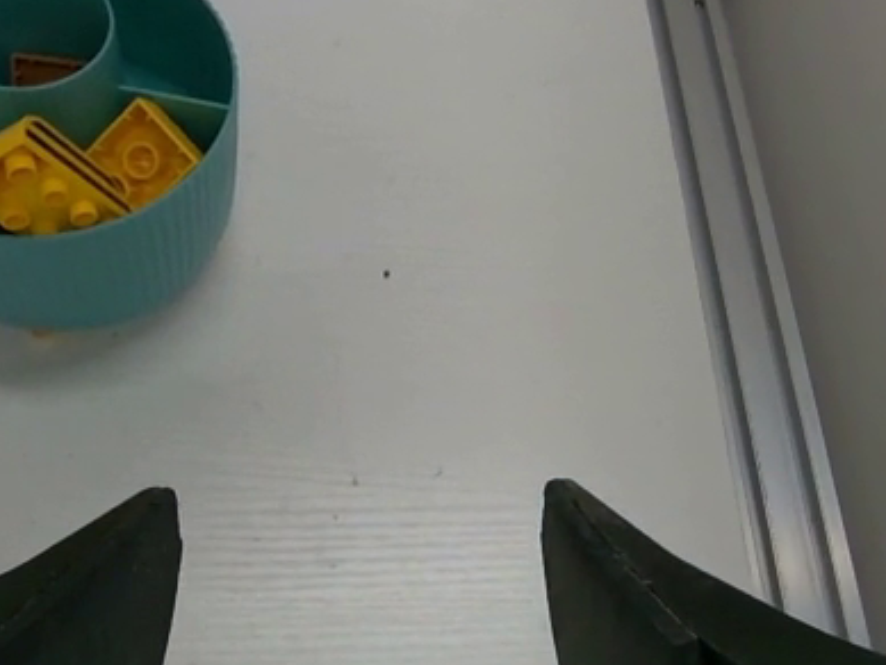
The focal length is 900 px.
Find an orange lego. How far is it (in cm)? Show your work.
Pixel: (30, 181)
Edge pixels: (6, 227), (73, 143)
Span in pixels = √((73 − 6)² + (227 − 143)²) = 107 px
Real span ≈ 3.6 cm
Distance = focal length × real span / span in pixels = 900 × 3.6 / 107 = 30.3 cm
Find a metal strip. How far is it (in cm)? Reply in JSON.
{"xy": [775, 431], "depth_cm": 44.7}
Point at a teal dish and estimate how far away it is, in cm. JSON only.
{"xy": [105, 276], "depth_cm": 34.2}
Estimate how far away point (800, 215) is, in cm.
50.4
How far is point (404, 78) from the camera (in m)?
0.484
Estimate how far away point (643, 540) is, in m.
0.112
